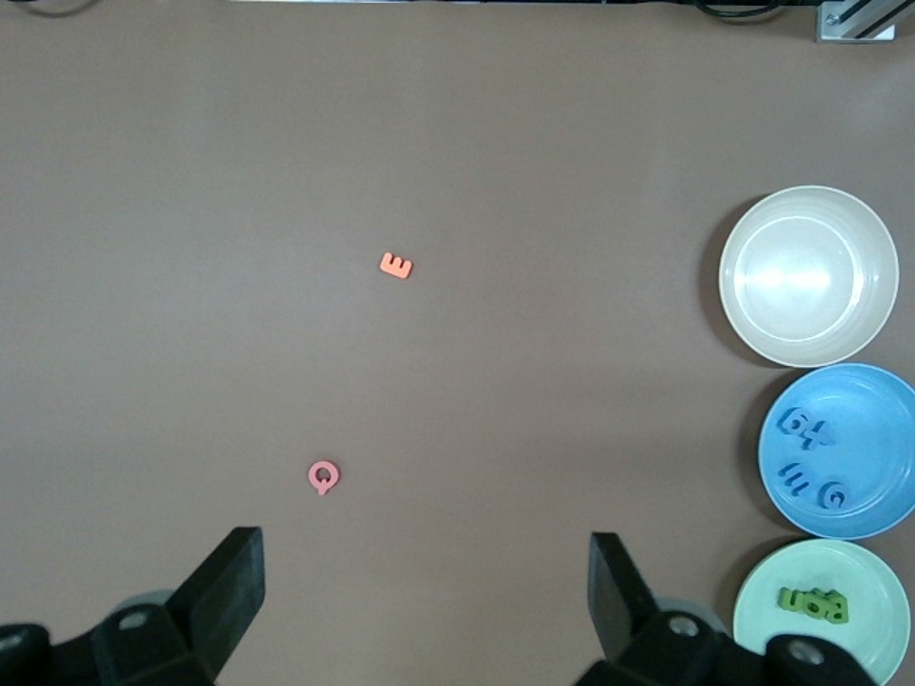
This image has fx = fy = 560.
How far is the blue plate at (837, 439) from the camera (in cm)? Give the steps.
Actual span ≈ 19.6 cm
Edges: (837, 365), (837, 538)
Apparent span = 538 − 365 = 173 px
Depth = focal length × actual span / apparent span = 560 × 19.6 / 173 = 63.4 cm
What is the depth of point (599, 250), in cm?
62.4
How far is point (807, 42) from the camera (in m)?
0.616
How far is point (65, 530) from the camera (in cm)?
63.4
